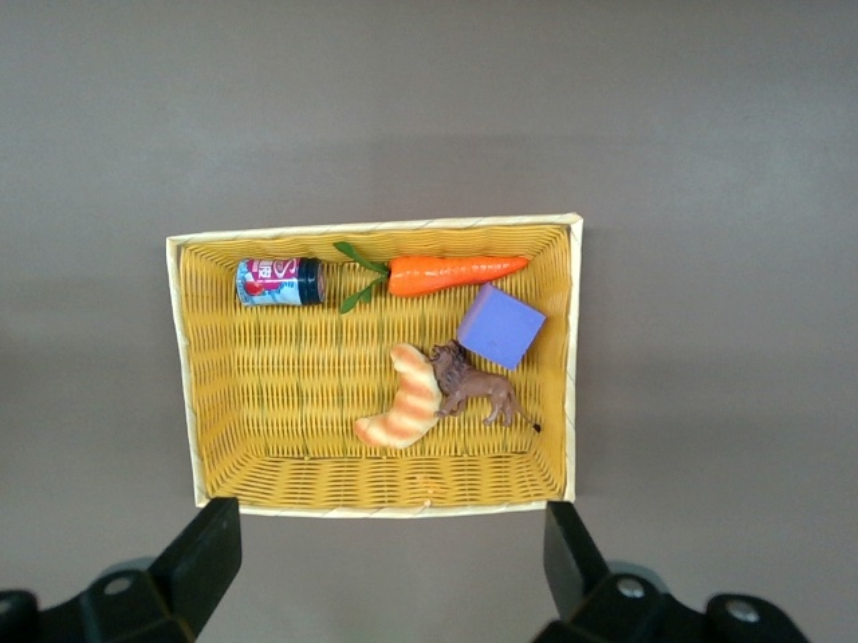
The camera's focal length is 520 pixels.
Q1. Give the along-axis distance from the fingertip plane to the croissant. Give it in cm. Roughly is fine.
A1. approx. 36 cm

